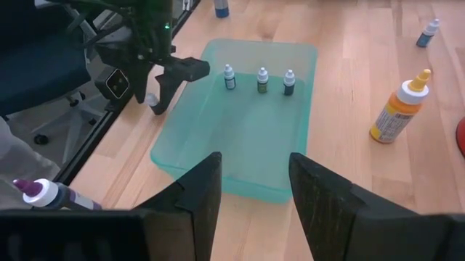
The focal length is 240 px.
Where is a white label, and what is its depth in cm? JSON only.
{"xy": [391, 123], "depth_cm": 30.2}
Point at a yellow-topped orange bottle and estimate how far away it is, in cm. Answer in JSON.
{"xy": [402, 106], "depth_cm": 27.7}
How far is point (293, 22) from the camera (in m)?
0.539
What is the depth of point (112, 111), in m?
0.432
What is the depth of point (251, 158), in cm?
34.7
